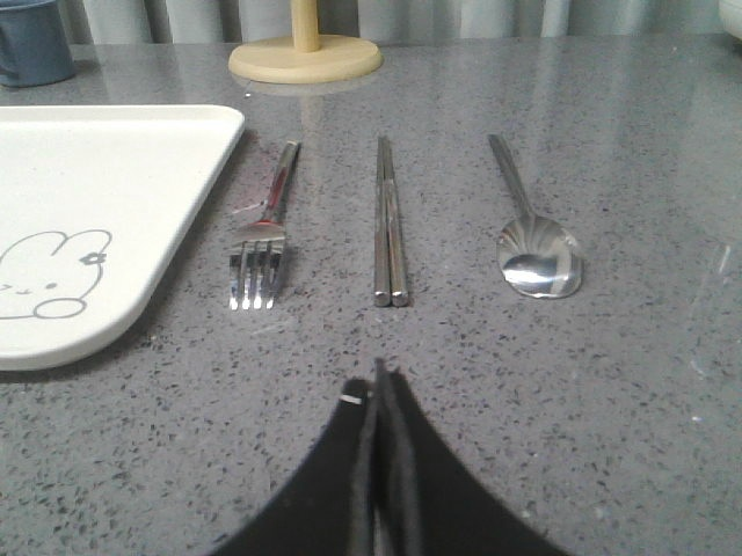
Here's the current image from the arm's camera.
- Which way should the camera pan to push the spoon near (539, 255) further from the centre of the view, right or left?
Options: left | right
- left
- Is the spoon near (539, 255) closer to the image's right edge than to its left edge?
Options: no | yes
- yes
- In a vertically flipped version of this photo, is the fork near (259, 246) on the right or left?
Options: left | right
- left
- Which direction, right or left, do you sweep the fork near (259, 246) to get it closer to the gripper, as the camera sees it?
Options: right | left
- right
